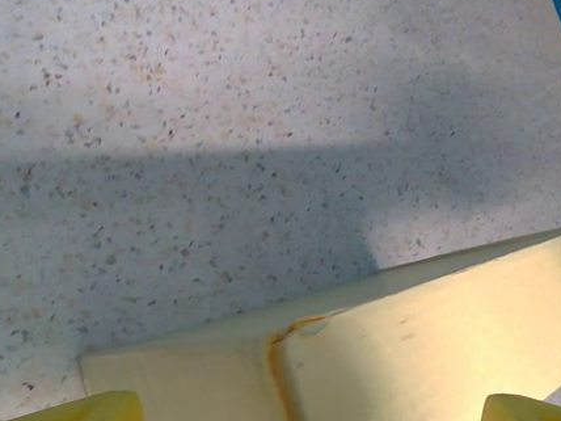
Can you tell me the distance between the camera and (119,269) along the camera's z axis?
0.603ft

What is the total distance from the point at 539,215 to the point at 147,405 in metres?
0.363

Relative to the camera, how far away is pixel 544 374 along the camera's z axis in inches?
5.63

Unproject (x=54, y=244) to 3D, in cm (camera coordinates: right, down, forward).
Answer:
(-7.5, 1.2, 17.3)

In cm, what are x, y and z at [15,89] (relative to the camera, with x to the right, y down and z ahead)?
(-9.2, -4.2, 18.1)

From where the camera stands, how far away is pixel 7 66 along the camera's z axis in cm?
18.2

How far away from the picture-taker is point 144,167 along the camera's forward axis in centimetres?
20.2

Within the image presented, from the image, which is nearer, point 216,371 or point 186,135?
point 216,371

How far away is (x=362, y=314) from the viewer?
0.108 m

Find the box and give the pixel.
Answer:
(409, 357)

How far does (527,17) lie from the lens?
1.676 ft

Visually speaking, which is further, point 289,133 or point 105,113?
point 289,133

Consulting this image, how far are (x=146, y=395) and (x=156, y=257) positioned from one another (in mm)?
66

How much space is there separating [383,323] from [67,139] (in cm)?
13.4

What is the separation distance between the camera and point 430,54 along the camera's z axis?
366 millimetres

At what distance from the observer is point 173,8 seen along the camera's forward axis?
23.5 cm

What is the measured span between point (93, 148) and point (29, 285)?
2.16 inches
